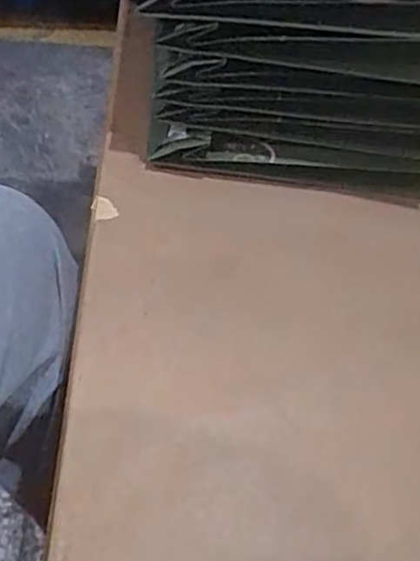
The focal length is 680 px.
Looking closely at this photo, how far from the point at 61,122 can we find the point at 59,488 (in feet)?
4.59

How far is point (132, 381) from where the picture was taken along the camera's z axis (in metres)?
0.46

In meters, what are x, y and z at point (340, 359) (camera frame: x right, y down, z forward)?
(0.096, 0.057, 0.502)

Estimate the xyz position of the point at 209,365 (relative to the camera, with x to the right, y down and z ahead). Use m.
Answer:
(-0.001, 0.060, 0.480)

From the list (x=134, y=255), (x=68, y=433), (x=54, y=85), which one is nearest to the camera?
(x=68, y=433)

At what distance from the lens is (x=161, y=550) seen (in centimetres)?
38.9

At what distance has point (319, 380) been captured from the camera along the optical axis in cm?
49.1

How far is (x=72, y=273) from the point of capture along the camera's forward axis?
54.8 cm

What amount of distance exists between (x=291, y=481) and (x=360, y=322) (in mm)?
143

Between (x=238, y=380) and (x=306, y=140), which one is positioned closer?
(x=238, y=380)

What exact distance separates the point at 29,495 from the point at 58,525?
0.26m

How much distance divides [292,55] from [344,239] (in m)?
0.16

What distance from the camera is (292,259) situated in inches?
21.81

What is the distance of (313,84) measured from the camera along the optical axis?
23.02 inches

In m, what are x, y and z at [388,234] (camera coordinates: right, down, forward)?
(0.151, -0.039, 0.580)

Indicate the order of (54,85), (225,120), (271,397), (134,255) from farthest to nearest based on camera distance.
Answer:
(54,85) → (225,120) → (134,255) → (271,397)

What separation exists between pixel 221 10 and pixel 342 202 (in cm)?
19.6

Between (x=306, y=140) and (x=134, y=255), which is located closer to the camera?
(x=134, y=255)

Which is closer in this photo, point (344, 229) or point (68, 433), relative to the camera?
point (68, 433)

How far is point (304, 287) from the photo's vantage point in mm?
534

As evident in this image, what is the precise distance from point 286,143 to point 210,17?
12.8 cm

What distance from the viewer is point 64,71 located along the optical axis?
1742mm

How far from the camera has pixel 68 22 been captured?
184.2 centimetres
